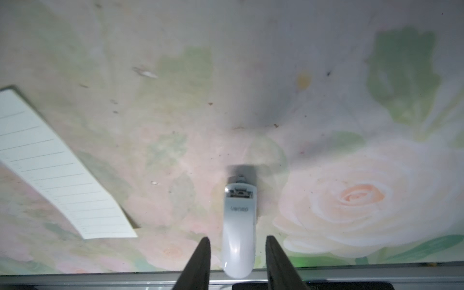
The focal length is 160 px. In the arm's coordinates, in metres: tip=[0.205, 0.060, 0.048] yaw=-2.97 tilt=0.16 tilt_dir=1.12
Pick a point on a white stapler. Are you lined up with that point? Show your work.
White stapler: at (239, 224)
Spot straight below the gripper: (236, 229)
Offset right in the image ≈ 0.002 m
Offset up in the image ≈ 0.002 m
Image right, in the arm's axes = (cos(yaw), sin(yaw)) = (cos(-2.97), sin(-2.97)) = (-0.985, -0.171)
Image up, in the arm's axes = (-sin(yaw), cos(yaw)) = (0.171, -0.985)
Move = offset right × image right + offset up × image up = 0.002 × (-0.985, -0.171) + 0.002 × (0.171, -0.985) = (-0.002, -0.002) m
Target = tip + move = (0.205, 0.060) + (-0.002, -0.002) = (0.203, 0.058) m
Distance to move = √((-0.002)² + (-0.002)²) = 0.003 m
Lined up (within 0.02 m)? 0.003 < 0.02, so yes
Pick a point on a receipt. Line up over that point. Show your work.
Receipt: at (57, 170)
Spot straight below the gripper: (236, 229)
Offset right in the image ≈ -0.150 m
Offset up in the image ≈ 0.007 m
Image right, in the arm's axes = (cos(yaw), sin(yaw)) = (cos(-2.97), sin(-2.97)) = (-0.985, -0.171)
Image up, in the arm's axes = (-sin(yaw), cos(yaw)) = (0.171, -0.985)
Move = offset right × image right + offset up × image up = -0.150 × (-0.985, -0.171) + 0.007 × (0.171, -0.985) = (0.149, 0.019) m
Target = tip + move = (0.205, 0.060) + (0.149, 0.019) = (0.354, 0.079) m
Distance to move = √(0.149² + 0.019²) = 0.150 m
Lined up already (within 0.02 m)? 0.150 ≥ 0.02, so no
